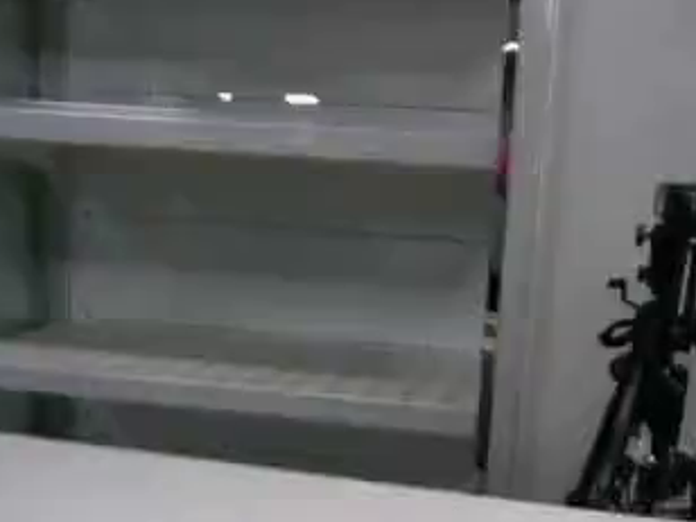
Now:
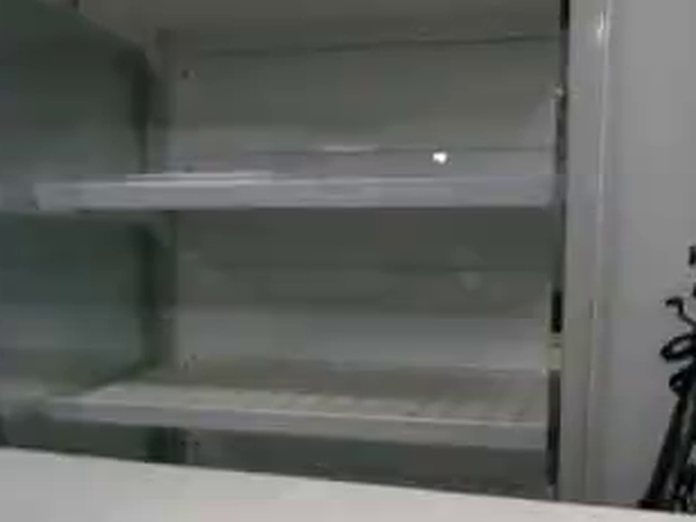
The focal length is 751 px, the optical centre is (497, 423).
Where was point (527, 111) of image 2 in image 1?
[473, 67]
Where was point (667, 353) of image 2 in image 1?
[606, 338]
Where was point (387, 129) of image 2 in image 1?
[316, 78]
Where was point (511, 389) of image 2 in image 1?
[441, 369]
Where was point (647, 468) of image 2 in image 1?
[579, 459]
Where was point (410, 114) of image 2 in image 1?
[342, 62]
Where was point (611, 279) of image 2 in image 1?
[550, 257]
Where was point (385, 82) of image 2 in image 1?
[315, 25]
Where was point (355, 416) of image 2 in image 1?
[267, 391]
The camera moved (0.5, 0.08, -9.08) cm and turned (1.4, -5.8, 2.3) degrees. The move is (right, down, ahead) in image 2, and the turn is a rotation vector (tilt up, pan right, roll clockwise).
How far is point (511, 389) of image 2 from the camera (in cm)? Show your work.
Match in image 1: (441, 369)
Lens distortion: small
Corrected for the turn = (441, 369) rotated by (-1.4, 5.8, -2.3) degrees = (515, 388)
Parallax in x = 515 − 511 = 4 px, too small to triangulate
Depth by eye ≈ 135.6 cm
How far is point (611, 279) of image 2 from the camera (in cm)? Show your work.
Match in image 1: (550, 257)
Lens distortion: small
Corrected for the turn = (550, 257) rotated by (-1.4, 5.8, -2.3) degrees = (620, 271)
Parallax in x = 620 − 611 = 9 px, too small to triangulate
Depth by eye ≈ 156.9 cm
